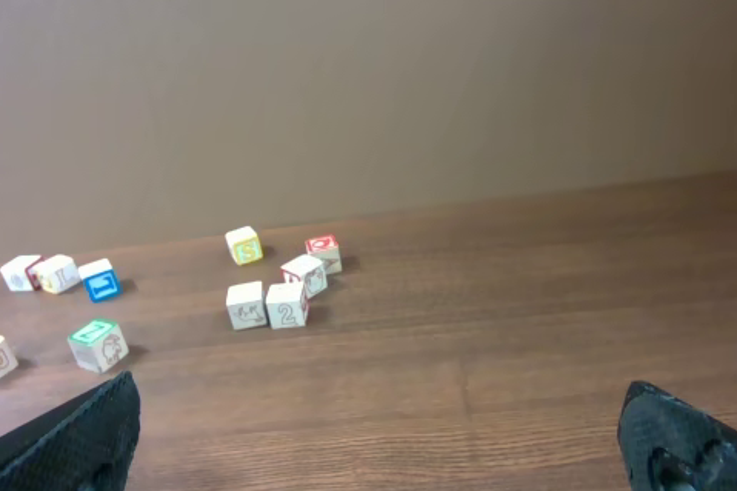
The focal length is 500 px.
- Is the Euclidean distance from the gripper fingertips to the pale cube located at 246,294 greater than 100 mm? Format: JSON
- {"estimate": true}
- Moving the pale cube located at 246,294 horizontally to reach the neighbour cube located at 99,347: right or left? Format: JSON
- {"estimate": "left"}
